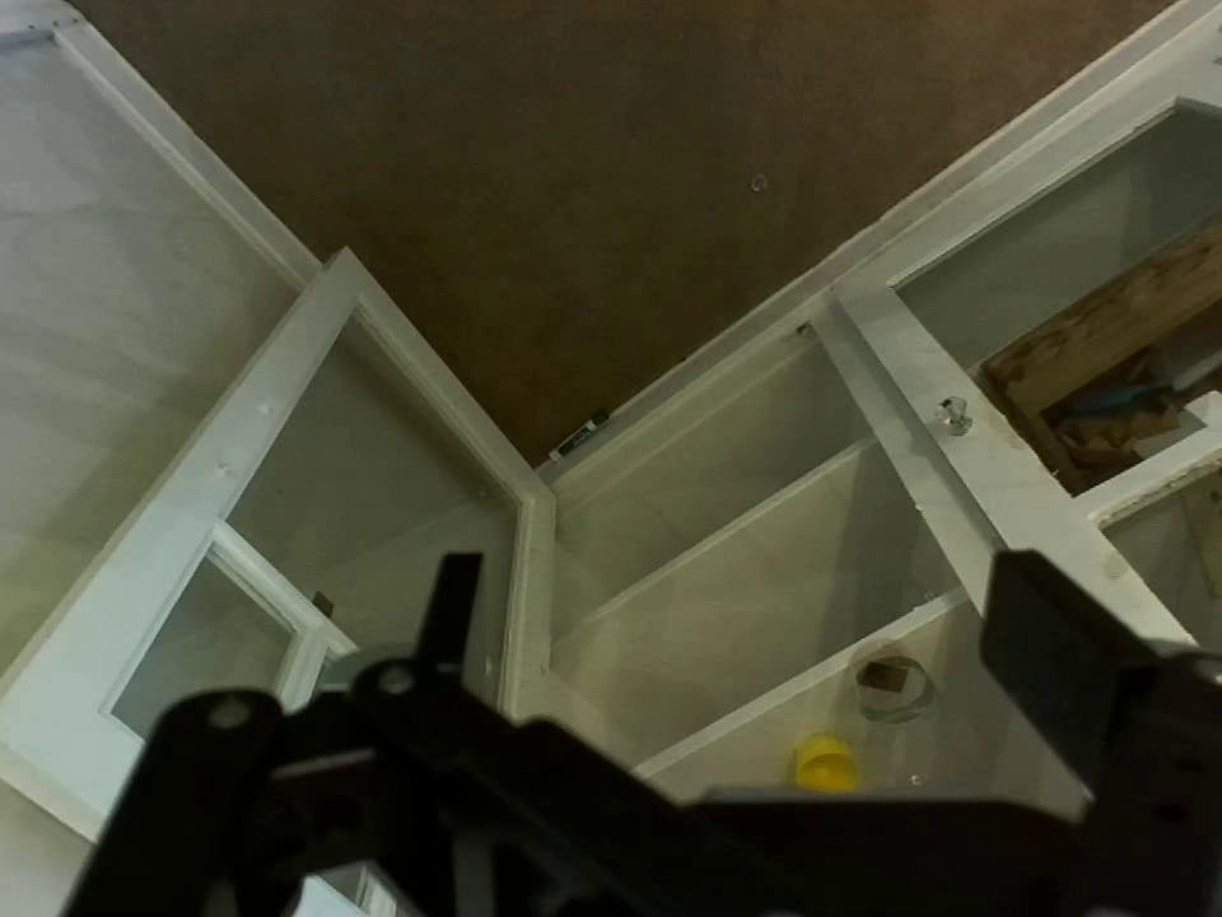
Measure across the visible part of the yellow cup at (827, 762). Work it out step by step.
Physical size ≈ 5.8 cm
Edges: (793, 760), (858, 765)
Apparent size = √((858 - 793)² + (765 - 760)²) = 65 px
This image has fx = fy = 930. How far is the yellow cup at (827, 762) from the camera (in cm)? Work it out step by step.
Depth = focal length · physical size / apparent size = 930 · 5.8 / 65 = 83.0 cm
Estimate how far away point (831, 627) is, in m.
1.043
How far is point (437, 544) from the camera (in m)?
1.112
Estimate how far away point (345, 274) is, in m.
1.184
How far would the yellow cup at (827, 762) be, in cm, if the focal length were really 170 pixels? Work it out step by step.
Depth = focal length · physical size / apparent size = 170 · 5.8 / 65 = 15.2 cm
